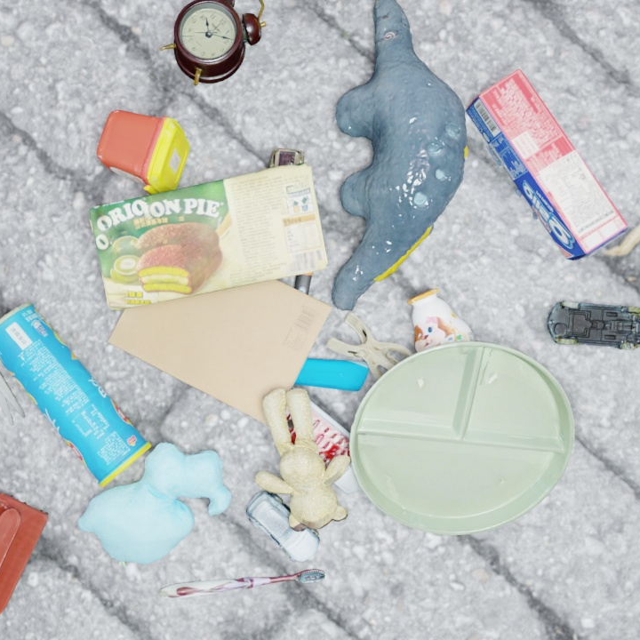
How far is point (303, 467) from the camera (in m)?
0.837
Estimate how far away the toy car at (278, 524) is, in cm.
90.1
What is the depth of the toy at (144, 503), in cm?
90.1
